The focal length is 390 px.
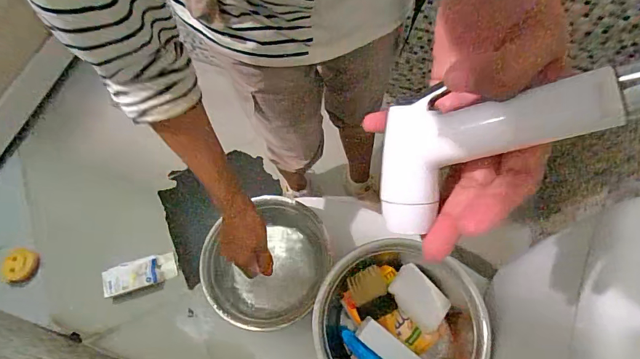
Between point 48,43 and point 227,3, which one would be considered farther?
point 48,43

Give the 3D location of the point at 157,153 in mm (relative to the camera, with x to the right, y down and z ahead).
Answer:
(-657, -103, 1564)

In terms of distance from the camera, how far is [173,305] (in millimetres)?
1151

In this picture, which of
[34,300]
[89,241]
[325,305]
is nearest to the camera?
[325,305]

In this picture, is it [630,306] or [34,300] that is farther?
[34,300]

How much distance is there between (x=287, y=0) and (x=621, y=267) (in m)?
0.481

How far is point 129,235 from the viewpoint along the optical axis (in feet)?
4.615

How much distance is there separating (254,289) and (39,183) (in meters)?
0.980

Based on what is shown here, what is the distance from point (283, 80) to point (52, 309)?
1.039 meters

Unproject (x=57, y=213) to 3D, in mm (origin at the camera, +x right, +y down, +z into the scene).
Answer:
(-854, 111, 1256)

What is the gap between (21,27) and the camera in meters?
1.339

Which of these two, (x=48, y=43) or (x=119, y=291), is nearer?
(x=119, y=291)

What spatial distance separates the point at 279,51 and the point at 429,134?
415mm

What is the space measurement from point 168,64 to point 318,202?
454mm

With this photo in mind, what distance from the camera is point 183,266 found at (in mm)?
1210

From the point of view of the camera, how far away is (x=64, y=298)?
116.7cm

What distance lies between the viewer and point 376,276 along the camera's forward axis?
2.221ft

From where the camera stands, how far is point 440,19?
235mm

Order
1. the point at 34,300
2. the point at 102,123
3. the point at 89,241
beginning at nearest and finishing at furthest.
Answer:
the point at 34,300 → the point at 89,241 → the point at 102,123

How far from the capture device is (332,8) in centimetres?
49.9

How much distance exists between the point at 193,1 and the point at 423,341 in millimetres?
629

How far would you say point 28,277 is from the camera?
1.181 meters

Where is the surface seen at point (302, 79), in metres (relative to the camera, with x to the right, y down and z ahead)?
(-0.029, -0.164, 0.632)
